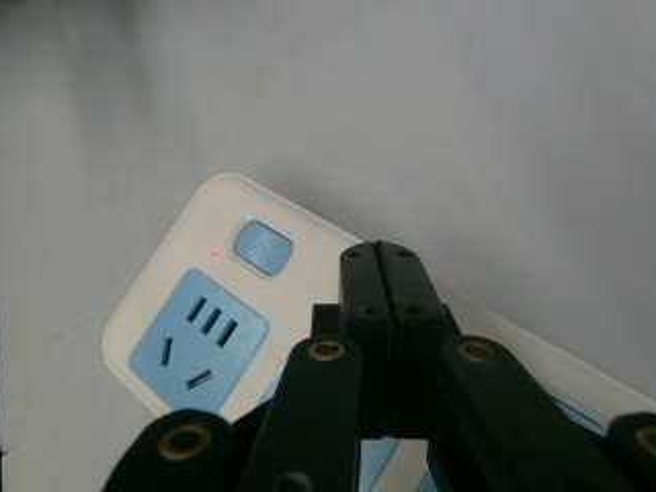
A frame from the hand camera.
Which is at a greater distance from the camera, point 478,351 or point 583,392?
Point 583,392.
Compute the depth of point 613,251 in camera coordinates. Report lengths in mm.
124 millimetres.
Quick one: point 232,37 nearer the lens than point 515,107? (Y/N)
N.
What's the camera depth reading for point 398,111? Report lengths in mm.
160 millimetres.
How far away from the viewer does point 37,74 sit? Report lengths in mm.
238 millimetres.
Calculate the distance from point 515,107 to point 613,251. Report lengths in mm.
55 millimetres.
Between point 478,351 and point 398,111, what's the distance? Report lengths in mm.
113 millimetres.
